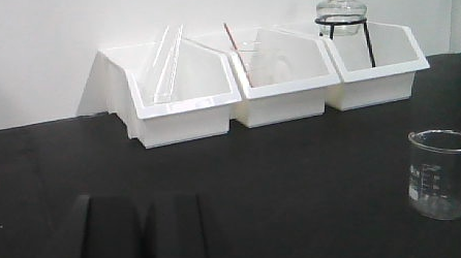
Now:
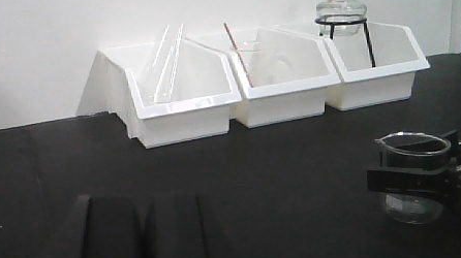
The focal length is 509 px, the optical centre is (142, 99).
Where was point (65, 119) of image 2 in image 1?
[66, 119]
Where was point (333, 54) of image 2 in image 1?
[333, 54]
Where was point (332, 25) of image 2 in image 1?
[332, 25]
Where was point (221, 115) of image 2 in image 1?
[221, 115]
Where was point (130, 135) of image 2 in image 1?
[130, 135]
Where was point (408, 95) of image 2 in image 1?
[408, 95]
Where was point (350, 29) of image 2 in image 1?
[350, 29]
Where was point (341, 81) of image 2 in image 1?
[341, 81]
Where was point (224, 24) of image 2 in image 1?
[224, 24]
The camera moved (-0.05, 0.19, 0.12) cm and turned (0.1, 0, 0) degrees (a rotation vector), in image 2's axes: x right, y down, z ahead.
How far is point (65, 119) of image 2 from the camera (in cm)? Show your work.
In image 1: (66, 119)
Lens distortion: small
With the camera's turn undone = (66, 119) rotated by (-0.1, 0, 0) degrees = (66, 120)
Parallax in x = 66 − 65 = 1 px, too small to triangulate
Depth ≈ 87.5 cm
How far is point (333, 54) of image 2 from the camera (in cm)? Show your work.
In image 1: (333, 54)
Lens distortion: small
With the camera's turn undone = (333, 54) rotated by (-0.1, 0, 0) degrees = (333, 55)
Parallax in y = 55 − 54 = 1 px, too small to triangulate
Depth ≈ 77.5 cm
